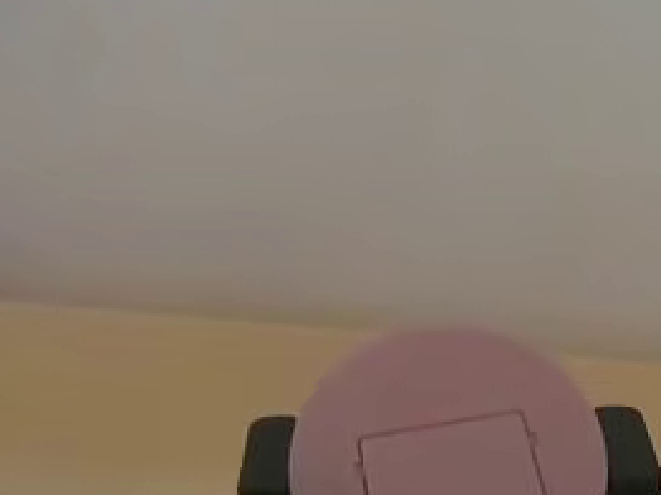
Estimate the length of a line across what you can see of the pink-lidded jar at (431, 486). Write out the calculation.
True size ≈ 5.0 cm
Edges: (291, 486), (606, 486)
Apparent size = 606 - 291 = 315 px
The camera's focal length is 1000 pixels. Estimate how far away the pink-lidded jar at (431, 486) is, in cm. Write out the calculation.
Depth = focal length * true size / apparent size = 1000 * 5.0 / 315 = 15.9 cm
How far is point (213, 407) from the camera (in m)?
0.324
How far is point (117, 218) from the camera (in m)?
0.328
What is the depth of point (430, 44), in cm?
28.2
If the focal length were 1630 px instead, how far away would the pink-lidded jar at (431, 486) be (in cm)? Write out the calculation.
Depth = focal length * true size / apparent size = 1630 * 5.0 / 315 = 25.9 cm
